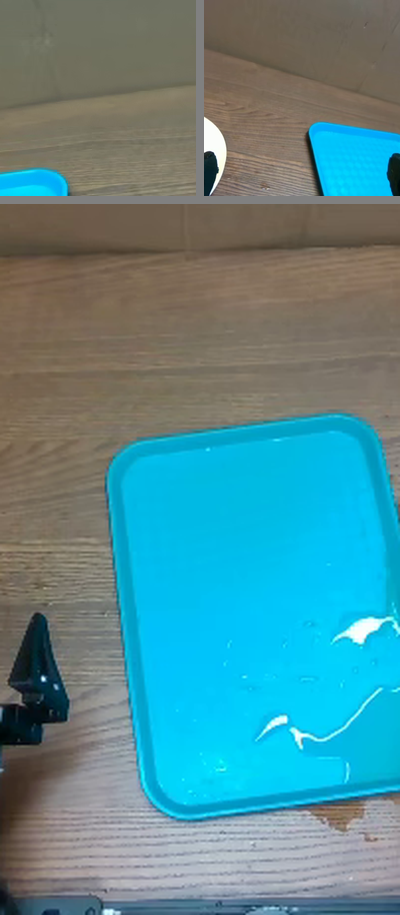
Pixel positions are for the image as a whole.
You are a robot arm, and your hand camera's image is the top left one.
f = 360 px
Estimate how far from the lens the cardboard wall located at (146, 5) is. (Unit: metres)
approx. 0.577 m
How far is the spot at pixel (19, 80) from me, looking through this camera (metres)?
approx. 0.649 m
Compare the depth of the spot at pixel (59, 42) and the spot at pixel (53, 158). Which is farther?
the spot at pixel (59, 42)
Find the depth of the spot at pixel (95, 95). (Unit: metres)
approx. 0.654 m
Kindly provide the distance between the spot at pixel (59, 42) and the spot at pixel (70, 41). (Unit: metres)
approx. 0.019 m
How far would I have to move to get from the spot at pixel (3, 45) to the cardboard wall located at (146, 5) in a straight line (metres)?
approx. 0.251 m
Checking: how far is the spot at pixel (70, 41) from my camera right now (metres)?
approx. 0.611 m
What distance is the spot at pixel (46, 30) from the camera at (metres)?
approx. 0.605 m
